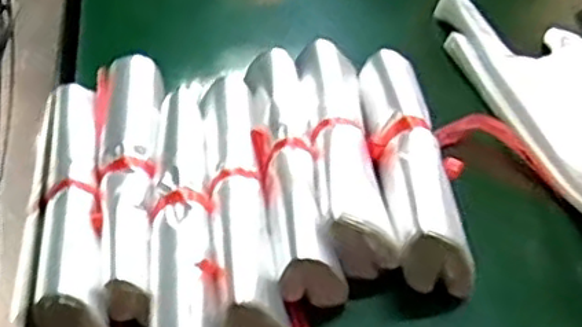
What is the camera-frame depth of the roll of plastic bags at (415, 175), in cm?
59.5
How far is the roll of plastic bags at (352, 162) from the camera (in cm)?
60.4
